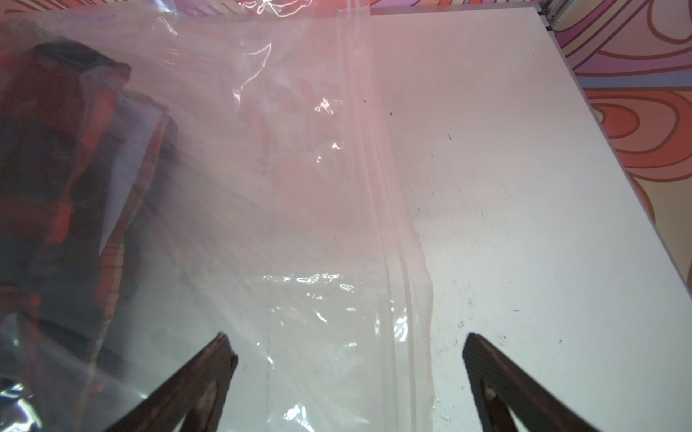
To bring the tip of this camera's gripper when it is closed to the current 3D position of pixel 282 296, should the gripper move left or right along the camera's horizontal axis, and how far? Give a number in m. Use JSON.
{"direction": "left", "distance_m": 0.055}

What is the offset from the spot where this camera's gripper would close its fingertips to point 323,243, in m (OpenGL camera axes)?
(-0.021, 0.023, -0.133)

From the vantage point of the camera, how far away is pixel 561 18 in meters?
0.39

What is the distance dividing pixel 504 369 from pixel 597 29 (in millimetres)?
527

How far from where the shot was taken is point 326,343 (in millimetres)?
205

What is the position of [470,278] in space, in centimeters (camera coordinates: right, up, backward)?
(12.1, -5.9, -23.4)

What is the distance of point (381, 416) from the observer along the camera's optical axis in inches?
7.68

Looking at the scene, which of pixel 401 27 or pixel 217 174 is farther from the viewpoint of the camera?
pixel 401 27

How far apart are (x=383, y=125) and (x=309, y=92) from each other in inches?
3.57

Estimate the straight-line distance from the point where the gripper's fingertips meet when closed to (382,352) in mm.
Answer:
132

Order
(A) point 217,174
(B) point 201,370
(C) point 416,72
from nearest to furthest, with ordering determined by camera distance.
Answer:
(B) point 201,370 → (A) point 217,174 → (C) point 416,72

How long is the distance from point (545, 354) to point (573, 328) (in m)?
0.04

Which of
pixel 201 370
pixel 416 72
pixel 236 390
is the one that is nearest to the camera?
pixel 201 370

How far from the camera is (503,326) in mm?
224

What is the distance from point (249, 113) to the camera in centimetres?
25.7

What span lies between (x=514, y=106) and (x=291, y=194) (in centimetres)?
29.2

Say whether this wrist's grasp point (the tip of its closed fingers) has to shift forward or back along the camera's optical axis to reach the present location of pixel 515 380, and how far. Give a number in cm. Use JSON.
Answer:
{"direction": "back", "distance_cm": 2.6}

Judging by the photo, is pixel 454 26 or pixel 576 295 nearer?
pixel 576 295

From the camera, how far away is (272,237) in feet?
0.74

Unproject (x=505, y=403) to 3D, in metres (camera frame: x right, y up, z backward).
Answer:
(0.049, -0.055, -0.074)

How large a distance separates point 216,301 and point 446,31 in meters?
0.41

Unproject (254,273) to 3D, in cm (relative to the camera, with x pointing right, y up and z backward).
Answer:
(-8.1, -5.0, -21.4)

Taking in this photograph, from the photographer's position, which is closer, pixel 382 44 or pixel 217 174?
pixel 217 174

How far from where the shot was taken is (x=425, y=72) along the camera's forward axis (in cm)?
30.2

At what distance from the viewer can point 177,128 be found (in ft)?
0.80

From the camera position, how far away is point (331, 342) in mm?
206

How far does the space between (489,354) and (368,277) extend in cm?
14.7
